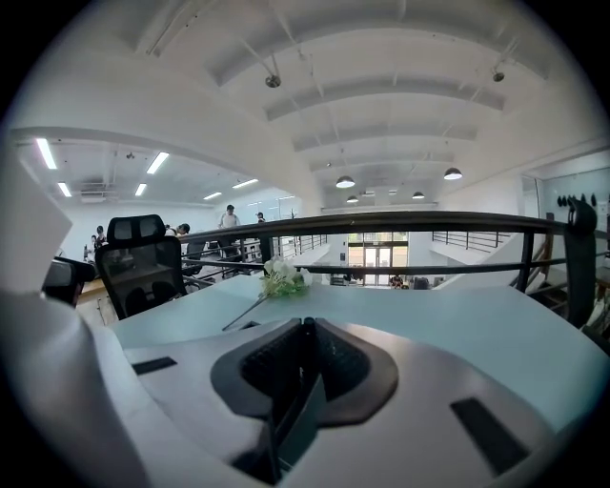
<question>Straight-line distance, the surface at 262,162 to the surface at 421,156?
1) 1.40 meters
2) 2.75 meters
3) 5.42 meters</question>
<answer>3) 5.42 meters</answer>
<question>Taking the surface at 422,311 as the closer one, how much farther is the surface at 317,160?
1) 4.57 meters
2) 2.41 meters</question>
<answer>1) 4.57 meters</answer>
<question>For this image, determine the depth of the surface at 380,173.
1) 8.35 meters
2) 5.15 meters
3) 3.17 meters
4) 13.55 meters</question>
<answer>2) 5.15 meters</answer>
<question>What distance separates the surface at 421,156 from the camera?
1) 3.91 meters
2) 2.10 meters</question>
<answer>1) 3.91 meters</answer>
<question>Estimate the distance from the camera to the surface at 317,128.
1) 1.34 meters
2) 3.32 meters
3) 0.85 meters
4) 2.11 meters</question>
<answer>2) 3.32 meters</answer>
